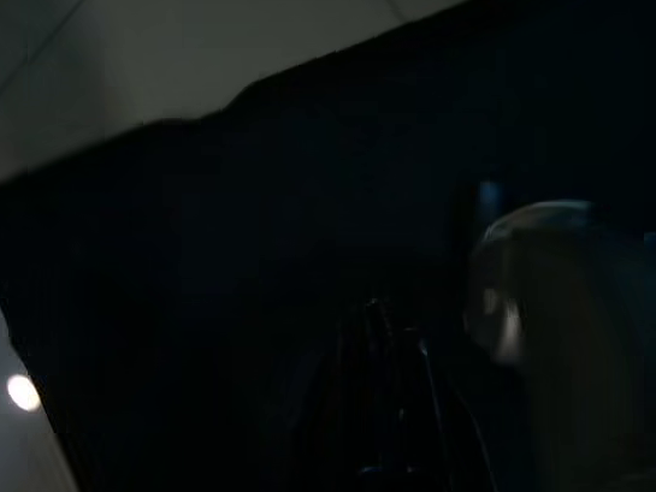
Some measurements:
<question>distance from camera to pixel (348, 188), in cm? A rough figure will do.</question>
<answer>53</answer>
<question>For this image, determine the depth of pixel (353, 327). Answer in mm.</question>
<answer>94</answer>
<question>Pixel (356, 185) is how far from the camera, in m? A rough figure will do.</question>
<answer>0.53</answer>
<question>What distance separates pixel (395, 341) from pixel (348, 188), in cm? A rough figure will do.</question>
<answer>45</answer>
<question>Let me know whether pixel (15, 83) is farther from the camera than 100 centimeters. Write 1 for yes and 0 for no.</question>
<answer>0</answer>
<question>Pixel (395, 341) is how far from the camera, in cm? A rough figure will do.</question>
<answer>9</answer>
